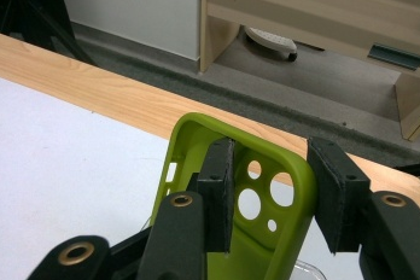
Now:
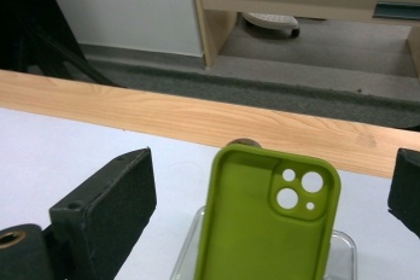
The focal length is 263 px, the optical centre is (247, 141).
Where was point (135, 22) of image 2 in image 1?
[136, 13]
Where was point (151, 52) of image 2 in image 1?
[146, 46]
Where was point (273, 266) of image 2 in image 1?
out of view
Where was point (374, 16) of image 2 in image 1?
[369, 56]
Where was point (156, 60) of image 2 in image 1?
[149, 55]
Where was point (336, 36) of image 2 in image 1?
[330, 68]
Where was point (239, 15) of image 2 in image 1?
[241, 28]
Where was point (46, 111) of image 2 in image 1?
[9, 76]
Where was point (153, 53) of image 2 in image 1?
[148, 47]
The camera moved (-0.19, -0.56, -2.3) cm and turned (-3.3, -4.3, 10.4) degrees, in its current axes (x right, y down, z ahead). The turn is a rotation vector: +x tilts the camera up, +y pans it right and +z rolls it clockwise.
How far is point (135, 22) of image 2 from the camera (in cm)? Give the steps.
In image 1: (136, 13)
Lens distortion: small
Corrected for the turn = (136, 13) rotated by (3.3, 4.3, -10.4) degrees = (134, 19)
Disparity in y = 19 - 22 = -3 px, too small to triangulate
Estimated depth ≈ 138.4 cm
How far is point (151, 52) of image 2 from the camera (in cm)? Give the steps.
In image 1: (146, 46)
Lens distortion: small
Corrected for the turn = (146, 46) rotated by (3.3, 4.3, -10.4) degrees = (150, 50)
Disparity in y = 50 - 52 = -2 px, too small to triangulate
Estimated depth ≈ 151.8 cm
